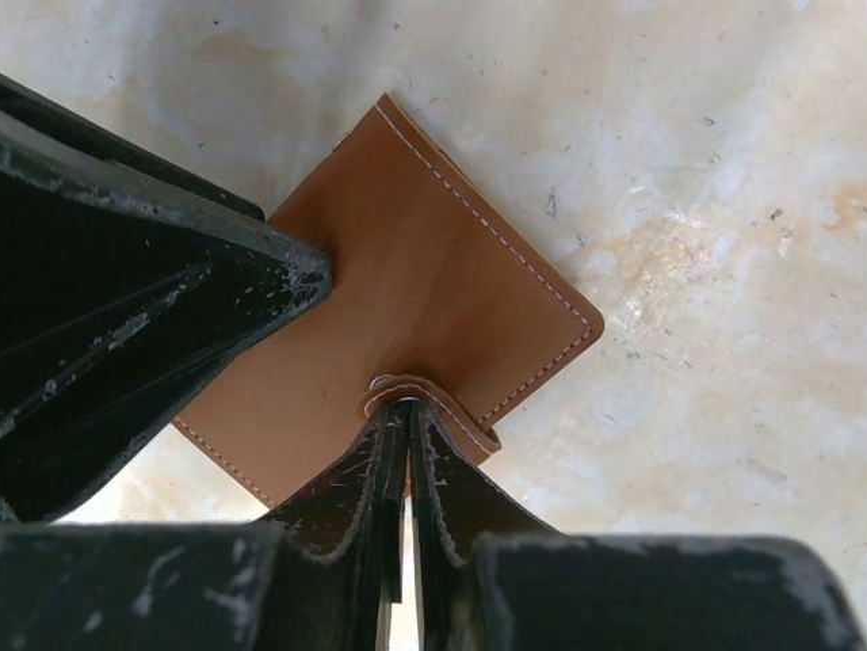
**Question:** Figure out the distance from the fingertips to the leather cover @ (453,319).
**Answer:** 26 mm

